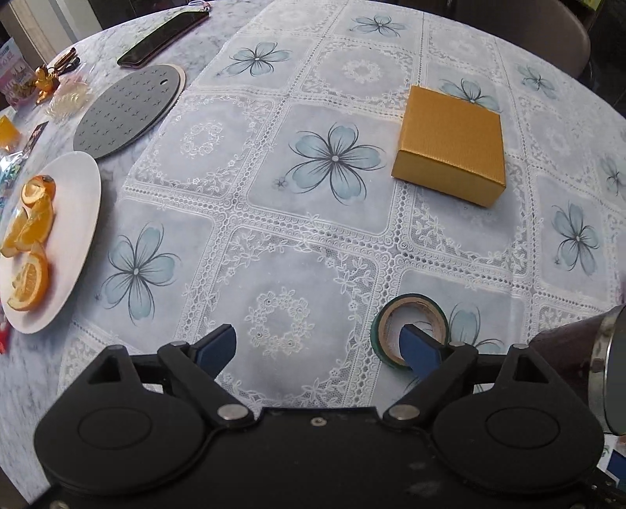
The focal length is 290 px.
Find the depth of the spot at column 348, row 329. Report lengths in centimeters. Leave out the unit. 18.8
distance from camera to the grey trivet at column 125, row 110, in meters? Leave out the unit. 0.259
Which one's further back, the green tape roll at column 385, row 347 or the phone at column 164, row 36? phone
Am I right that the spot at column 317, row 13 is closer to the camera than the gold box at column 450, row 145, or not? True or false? false
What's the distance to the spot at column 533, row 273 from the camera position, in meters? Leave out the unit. 0.196
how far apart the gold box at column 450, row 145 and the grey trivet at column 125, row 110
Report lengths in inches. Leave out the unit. 13.7
